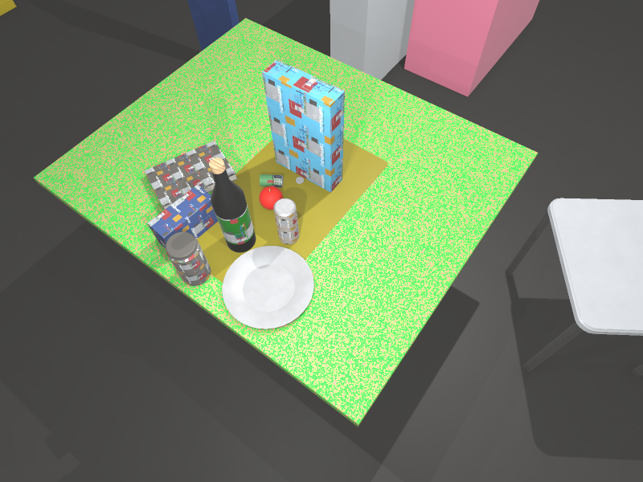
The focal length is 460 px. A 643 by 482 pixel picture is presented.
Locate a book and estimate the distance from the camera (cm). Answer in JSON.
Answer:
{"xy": [186, 173], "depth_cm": 129.2}

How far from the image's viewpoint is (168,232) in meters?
1.108

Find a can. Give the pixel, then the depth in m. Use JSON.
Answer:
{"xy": [286, 220], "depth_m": 1.095}

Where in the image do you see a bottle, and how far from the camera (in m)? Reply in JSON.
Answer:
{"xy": [231, 210], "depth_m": 1.026}

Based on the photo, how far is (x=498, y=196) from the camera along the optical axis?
1259 mm

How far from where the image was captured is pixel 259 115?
4.720 ft

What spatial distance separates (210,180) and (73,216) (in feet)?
3.526

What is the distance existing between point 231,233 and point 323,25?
2.017 m

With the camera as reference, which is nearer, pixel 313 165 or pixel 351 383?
pixel 351 383

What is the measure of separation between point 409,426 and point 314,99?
111.2 centimetres

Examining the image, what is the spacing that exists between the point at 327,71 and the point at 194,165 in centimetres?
56.2

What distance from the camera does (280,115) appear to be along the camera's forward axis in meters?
1.150

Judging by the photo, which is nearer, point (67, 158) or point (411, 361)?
point (67, 158)

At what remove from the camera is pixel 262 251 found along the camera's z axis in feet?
3.831

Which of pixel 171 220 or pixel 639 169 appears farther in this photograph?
pixel 639 169

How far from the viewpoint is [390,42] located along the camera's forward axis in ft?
7.492

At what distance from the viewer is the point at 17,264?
190.1 cm

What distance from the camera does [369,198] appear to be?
126.5 centimetres

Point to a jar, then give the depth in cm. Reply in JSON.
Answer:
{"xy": [188, 258], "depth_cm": 103.1}

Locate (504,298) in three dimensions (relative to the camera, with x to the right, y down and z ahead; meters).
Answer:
(0.701, 0.220, 1.779)

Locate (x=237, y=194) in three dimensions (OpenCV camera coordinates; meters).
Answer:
(-0.185, -0.103, 1.021)
